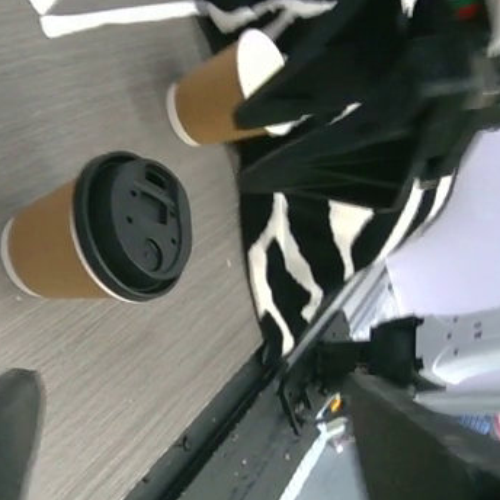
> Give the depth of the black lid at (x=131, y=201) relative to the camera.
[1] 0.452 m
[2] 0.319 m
[2]
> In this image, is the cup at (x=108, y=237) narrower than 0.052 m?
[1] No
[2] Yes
[1]
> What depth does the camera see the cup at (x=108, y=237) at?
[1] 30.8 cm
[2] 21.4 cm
[1]
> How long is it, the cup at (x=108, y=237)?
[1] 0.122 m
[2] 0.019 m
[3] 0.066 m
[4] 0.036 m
[1]
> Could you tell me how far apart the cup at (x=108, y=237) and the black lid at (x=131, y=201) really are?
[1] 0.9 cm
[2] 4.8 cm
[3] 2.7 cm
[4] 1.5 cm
[3]
